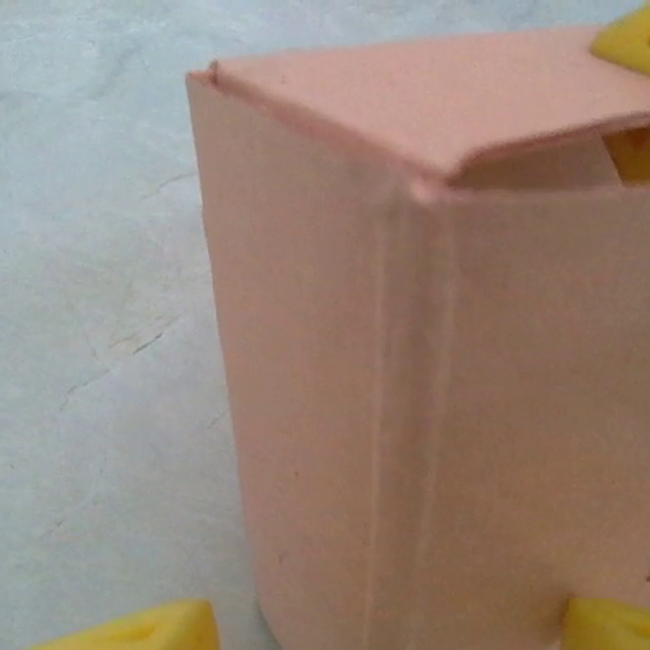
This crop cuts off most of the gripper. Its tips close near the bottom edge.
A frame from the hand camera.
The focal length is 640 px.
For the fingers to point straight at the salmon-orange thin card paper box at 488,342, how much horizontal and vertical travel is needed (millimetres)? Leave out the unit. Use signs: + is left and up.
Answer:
-9, +51
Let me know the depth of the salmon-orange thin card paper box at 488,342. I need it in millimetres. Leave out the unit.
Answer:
59
